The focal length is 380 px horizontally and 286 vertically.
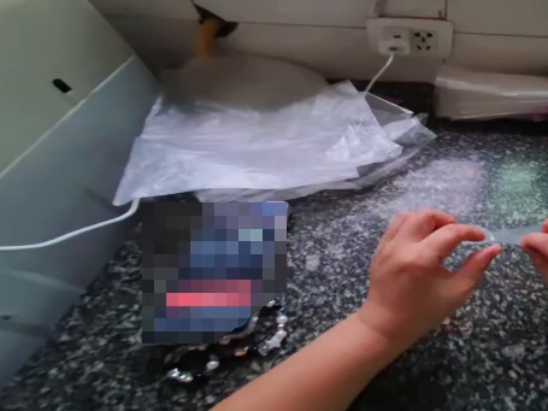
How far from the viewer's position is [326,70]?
637 millimetres

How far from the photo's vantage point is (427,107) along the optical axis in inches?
20.16

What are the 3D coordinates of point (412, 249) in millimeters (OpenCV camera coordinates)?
(84, 40, 243)

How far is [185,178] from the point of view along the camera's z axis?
0.43m

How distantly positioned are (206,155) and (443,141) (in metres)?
0.27

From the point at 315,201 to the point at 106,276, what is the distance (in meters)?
0.20

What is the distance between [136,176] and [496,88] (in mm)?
419

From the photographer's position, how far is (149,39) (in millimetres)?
625

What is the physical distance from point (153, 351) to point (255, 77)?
1.437 ft

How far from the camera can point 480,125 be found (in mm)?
460

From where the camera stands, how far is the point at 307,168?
0.43 meters

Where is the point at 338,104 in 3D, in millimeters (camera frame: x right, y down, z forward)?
(73, -170, 492)

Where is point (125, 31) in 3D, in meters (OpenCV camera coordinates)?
(-0.180, -0.310, 0.633)

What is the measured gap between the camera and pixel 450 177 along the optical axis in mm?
412

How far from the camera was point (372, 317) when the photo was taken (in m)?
0.26

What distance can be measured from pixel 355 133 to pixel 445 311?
291 mm

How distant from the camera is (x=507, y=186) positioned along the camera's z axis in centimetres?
37.7
